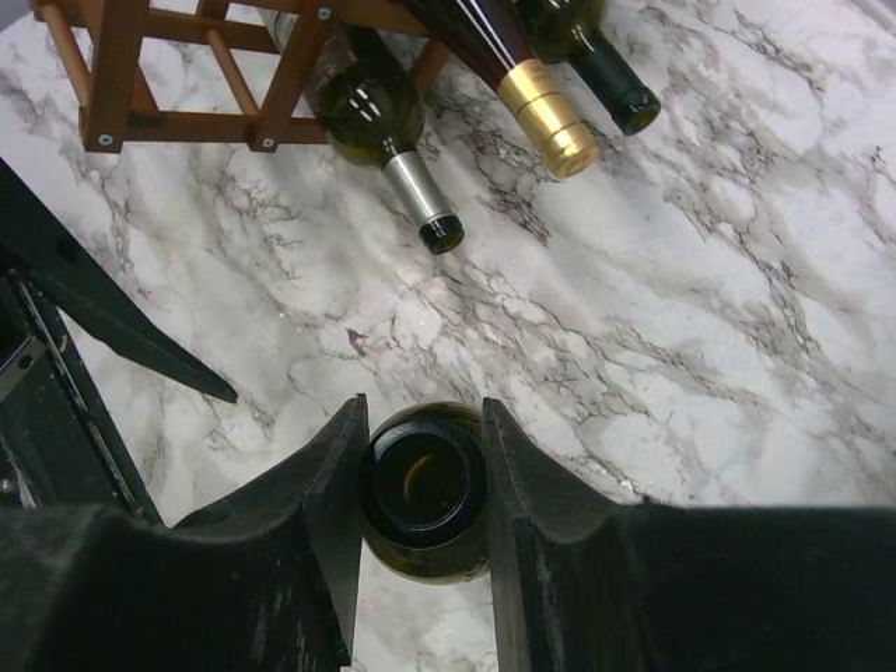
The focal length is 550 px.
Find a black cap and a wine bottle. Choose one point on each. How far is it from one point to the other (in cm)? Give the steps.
Black cap: at (443, 234), depth ≈ 35.7 cm
Wine bottle: at (361, 97), depth ≈ 37.1 cm
Gap in the image plane ≈ 11.1 cm
Depth gap = 37.1 - 35.7 = 1.4 cm
Total distance = sqrt(gap in the image plane^2 + depth gap^2) = sqrt(11.1^2 + 1.4^2) = 11.2 cm
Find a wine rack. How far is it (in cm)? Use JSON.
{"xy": [119, 111], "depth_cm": 31.8}
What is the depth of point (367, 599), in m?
0.399
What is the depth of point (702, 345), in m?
0.405
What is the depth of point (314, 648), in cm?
8.6
